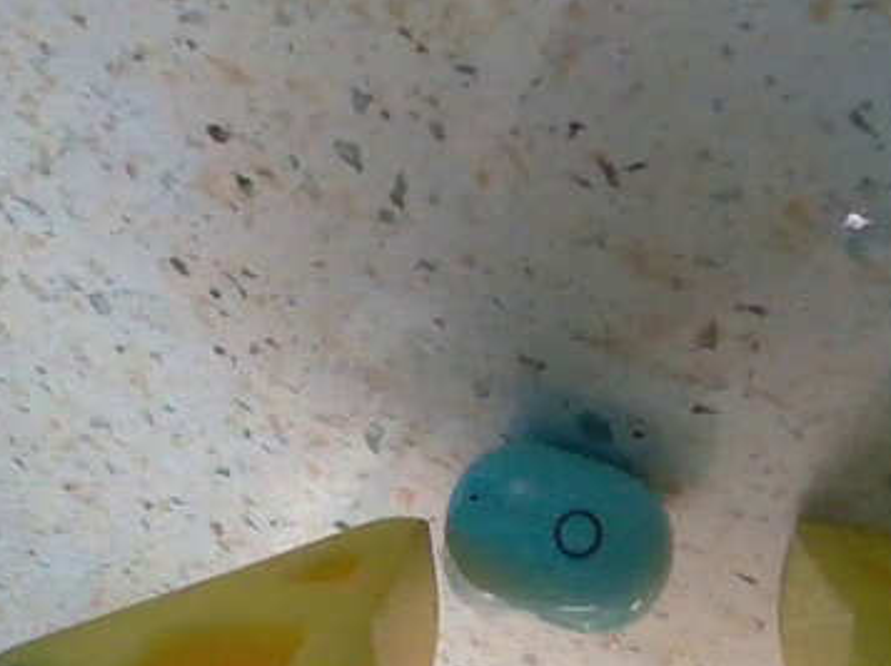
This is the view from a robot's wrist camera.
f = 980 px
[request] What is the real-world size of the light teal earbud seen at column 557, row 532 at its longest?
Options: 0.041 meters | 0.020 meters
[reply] 0.020 meters
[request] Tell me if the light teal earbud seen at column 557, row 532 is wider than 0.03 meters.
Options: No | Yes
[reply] No
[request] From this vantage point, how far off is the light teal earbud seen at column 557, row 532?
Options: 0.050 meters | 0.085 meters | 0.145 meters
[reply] 0.085 meters
